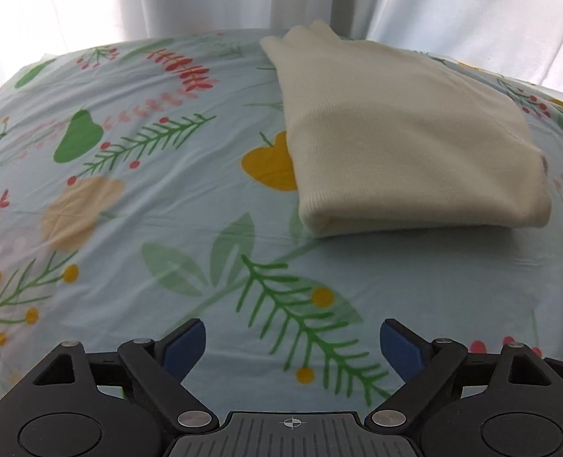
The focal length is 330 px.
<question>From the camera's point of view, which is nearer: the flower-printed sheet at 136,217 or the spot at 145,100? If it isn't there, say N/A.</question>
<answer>flower-printed sheet at 136,217</answer>
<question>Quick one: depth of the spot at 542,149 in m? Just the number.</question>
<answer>0.290</answer>
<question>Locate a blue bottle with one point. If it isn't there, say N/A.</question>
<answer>N/A</answer>
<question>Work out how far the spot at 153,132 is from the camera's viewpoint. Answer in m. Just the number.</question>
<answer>0.282</answer>
